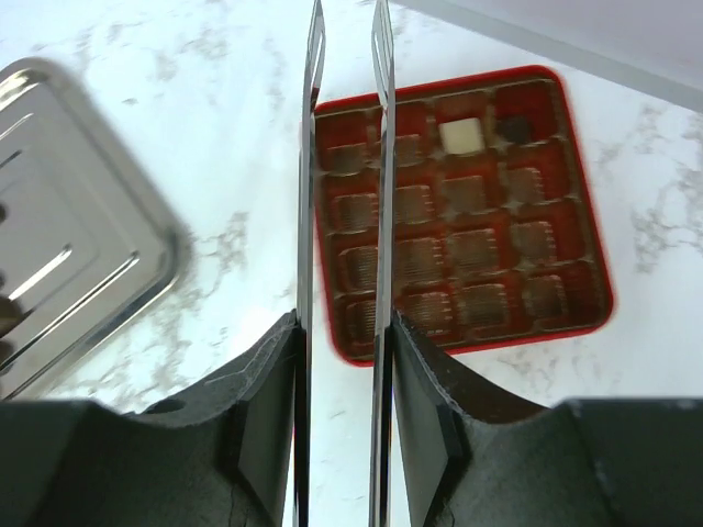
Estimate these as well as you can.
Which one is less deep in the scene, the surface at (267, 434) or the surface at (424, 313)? the surface at (267, 434)
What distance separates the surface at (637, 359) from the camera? 12.4in
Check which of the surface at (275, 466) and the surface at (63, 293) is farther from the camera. the surface at (63, 293)
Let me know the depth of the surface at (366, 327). 13.0in
